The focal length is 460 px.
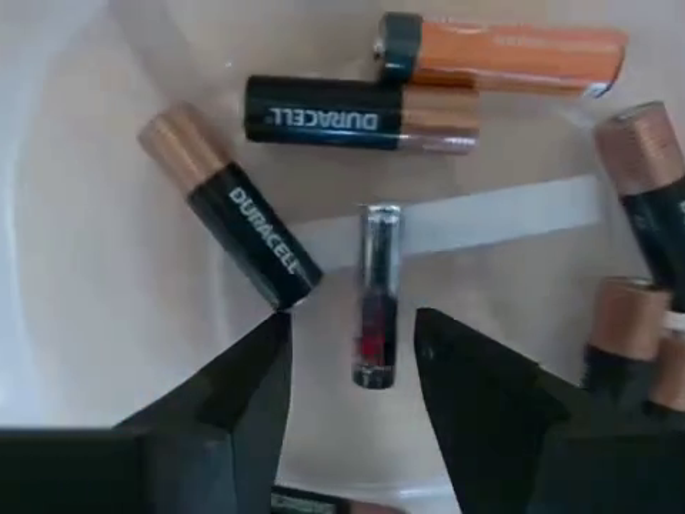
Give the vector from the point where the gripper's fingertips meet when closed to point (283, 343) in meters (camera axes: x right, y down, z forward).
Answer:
(-0.015, -0.002, -0.021)

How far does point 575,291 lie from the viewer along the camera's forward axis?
0.396ft

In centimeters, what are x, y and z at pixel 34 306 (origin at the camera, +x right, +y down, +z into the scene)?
(-8.0, 1.3, 11.5)

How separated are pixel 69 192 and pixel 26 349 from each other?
44 millimetres

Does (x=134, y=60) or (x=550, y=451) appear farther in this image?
(x=134, y=60)

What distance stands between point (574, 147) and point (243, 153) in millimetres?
79

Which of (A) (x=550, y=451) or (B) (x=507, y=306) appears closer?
(A) (x=550, y=451)

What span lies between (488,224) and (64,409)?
122 millimetres

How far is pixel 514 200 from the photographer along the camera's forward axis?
0.12 metres

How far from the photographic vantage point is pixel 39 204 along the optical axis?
4.36 inches

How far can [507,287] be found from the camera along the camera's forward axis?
12.0cm

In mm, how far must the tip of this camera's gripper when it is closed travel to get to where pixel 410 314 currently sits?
17

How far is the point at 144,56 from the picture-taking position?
0.346ft

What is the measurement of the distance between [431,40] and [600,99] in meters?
0.04

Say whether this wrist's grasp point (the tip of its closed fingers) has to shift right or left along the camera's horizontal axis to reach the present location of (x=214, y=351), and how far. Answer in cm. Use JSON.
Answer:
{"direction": "left", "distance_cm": 3.8}

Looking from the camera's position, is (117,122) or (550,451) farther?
(117,122)

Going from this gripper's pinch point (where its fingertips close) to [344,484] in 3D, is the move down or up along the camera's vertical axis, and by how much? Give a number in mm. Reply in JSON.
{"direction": "down", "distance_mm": 44}

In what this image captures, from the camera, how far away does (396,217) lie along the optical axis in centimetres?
11.0

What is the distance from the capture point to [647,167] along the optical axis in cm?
10.5

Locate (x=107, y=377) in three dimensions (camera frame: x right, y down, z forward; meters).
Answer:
(-0.063, 0.032, 0.120)

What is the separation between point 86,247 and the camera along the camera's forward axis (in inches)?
4.45

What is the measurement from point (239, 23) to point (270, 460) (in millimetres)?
93

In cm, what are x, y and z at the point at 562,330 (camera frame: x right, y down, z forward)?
(5.7, 1.9, 12.2)

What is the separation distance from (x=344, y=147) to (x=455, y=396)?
5.8cm

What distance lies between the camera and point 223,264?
0.379ft
